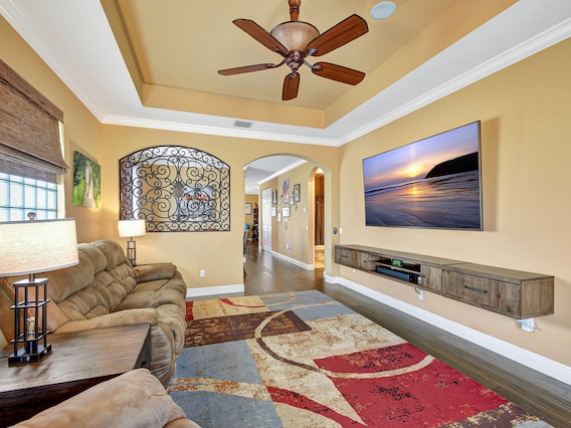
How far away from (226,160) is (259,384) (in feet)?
11.5

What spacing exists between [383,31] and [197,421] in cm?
357

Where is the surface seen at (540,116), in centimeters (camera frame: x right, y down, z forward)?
(215, -83, 237)

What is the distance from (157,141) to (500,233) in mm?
4601

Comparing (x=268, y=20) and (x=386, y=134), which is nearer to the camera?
(x=268, y=20)

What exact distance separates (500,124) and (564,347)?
196cm

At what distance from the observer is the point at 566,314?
7.22 feet

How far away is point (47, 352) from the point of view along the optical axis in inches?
58.2

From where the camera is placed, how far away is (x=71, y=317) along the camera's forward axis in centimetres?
187

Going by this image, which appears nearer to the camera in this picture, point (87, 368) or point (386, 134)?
point (87, 368)

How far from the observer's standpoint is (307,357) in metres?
2.59

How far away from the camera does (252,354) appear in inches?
105

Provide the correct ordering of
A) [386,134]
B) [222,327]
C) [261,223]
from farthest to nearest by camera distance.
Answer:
[261,223], [386,134], [222,327]

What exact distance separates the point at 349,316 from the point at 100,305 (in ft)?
8.86

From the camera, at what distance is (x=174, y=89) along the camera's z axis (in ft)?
13.0

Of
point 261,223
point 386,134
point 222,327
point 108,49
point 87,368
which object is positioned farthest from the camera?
point 261,223

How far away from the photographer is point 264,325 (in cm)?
336

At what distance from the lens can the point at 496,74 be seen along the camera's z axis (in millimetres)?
2698

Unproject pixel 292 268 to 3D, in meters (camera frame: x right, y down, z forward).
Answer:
(0.17, 1.35, 6.95)

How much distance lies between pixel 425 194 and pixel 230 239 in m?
3.11

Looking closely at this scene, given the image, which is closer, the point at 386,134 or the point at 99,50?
the point at 99,50

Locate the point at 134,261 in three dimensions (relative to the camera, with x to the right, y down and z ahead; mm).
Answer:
(-2241, 711, 4234)

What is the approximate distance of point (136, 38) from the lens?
285 cm
